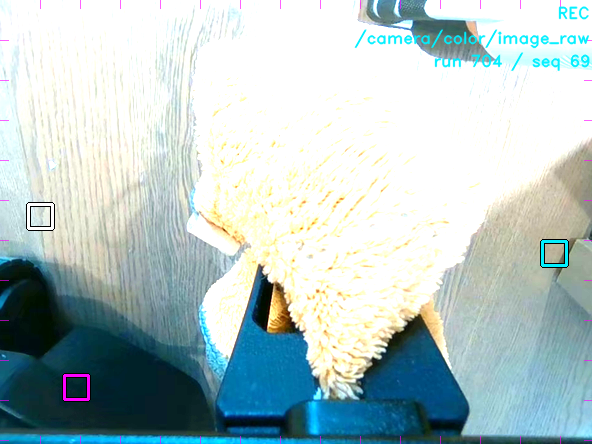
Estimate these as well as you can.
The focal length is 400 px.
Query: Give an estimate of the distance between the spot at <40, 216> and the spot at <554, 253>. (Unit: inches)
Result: 23.5
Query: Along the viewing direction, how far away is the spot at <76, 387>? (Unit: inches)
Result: 13.3
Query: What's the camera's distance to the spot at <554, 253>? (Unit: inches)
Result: 18.5
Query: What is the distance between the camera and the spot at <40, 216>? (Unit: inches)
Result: 17.3
